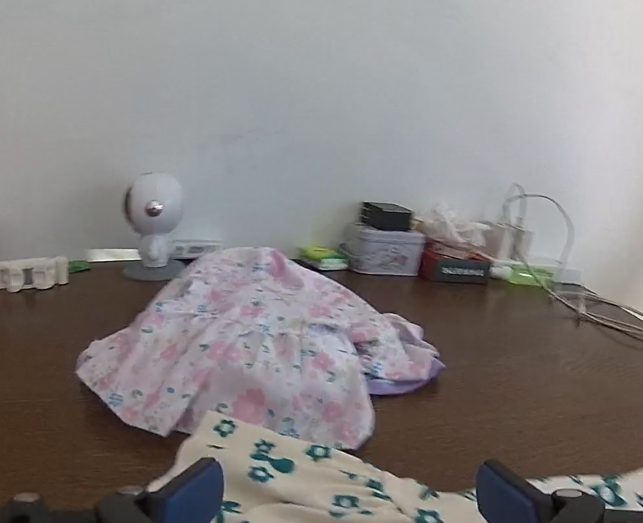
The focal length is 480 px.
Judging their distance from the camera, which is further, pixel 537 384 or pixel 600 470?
pixel 537 384

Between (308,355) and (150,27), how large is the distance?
54.1 cm

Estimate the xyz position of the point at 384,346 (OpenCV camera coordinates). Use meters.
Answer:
(0.053, 0.072, 0.401)

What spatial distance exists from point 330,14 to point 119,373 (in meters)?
0.588

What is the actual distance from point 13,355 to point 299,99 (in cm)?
51.0

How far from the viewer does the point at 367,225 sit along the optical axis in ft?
2.365

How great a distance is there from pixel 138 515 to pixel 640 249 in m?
1.151

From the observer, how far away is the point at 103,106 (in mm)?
615

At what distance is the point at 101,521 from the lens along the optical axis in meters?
0.076

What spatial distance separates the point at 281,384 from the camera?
31.3 cm

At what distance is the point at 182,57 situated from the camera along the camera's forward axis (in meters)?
0.626

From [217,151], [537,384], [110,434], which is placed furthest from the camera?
[217,151]

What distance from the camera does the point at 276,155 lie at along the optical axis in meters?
0.702

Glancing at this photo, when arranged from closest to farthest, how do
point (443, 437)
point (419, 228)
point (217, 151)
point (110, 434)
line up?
point (110, 434), point (443, 437), point (217, 151), point (419, 228)

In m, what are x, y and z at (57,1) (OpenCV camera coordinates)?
(-0.380, -0.396, 0.547)

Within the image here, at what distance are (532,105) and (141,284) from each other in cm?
69.9

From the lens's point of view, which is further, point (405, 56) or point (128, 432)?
point (405, 56)

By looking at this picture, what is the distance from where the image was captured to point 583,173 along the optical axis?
2.752ft

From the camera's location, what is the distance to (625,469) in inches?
11.58

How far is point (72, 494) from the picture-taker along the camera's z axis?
230mm

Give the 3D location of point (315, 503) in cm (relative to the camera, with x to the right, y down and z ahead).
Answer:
(-0.4, 11.8, 21.6)

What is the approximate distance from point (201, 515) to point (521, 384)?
382mm

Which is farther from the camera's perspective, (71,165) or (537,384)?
(71,165)
